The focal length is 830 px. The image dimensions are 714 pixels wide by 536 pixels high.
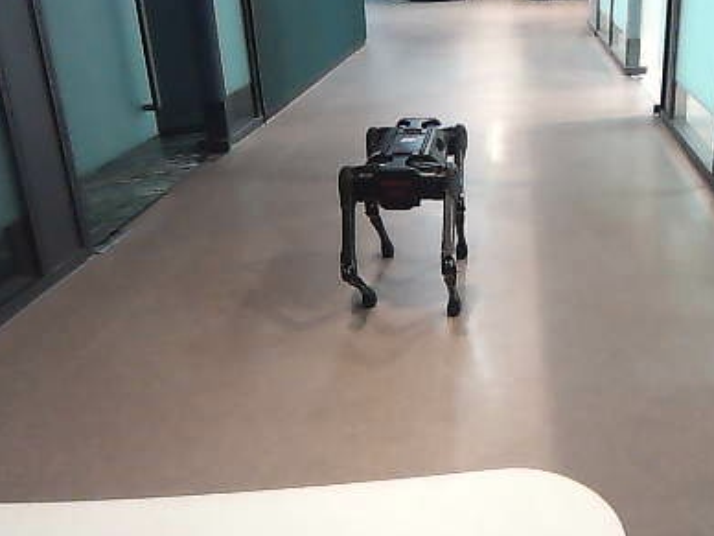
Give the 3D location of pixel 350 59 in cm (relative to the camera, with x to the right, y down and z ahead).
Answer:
(-4.1, -141.0, 570.8)

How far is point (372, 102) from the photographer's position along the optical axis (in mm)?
4689

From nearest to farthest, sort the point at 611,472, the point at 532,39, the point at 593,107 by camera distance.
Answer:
the point at 611,472, the point at 593,107, the point at 532,39

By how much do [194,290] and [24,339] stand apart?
457 mm

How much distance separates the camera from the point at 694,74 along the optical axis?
3.17 metres

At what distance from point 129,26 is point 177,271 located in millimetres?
1020

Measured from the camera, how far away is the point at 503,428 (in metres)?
1.68

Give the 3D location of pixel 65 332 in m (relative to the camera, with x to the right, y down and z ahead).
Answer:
(-0.755, 0.168, 2.271)

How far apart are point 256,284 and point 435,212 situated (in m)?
0.77

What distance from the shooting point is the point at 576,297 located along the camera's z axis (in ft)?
7.23

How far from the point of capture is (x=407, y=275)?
2.45 meters

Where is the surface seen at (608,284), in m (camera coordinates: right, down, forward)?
(0.694, 0.046, 2.262)

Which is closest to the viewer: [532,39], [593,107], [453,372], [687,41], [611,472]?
[611,472]

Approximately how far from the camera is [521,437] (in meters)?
1.64

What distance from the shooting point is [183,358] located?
6.850 feet

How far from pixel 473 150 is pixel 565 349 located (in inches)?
71.79

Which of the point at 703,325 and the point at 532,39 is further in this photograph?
the point at 532,39

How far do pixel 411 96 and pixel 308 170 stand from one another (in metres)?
1.47

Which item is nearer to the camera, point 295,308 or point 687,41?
point 295,308

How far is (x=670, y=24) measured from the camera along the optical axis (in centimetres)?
354.5

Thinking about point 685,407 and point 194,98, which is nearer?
point 685,407

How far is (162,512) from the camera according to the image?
1.354 feet

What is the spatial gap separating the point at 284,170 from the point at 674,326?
1956 mm
